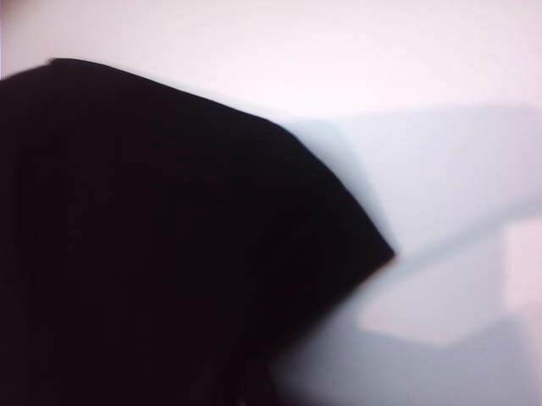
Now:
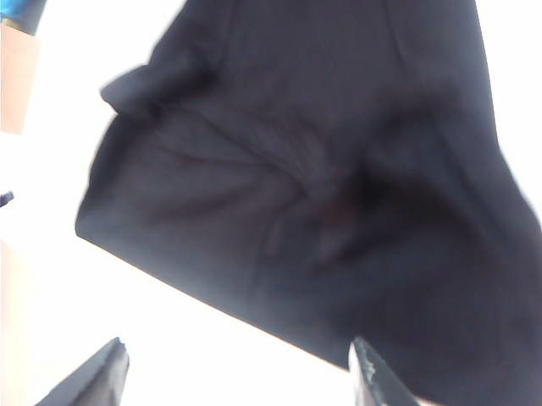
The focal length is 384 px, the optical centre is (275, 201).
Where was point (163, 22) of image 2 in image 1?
out of view
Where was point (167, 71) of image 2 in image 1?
out of view
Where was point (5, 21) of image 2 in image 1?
out of view
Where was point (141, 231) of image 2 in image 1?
out of view
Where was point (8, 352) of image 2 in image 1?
out of view
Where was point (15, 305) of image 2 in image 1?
out of view
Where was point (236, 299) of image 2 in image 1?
out of view
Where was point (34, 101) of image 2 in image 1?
out of view
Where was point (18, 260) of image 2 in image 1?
out of view
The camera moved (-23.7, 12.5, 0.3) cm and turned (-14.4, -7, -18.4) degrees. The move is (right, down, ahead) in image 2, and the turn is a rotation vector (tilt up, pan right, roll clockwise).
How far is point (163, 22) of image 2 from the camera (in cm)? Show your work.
Same point in image 1: out of view, so can't triangulate
Depth ≈ 44.5 cm
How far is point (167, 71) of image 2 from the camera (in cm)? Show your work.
Same point in image 1: out of view, so can't triangulate
Depth ≈ 39.7 cm
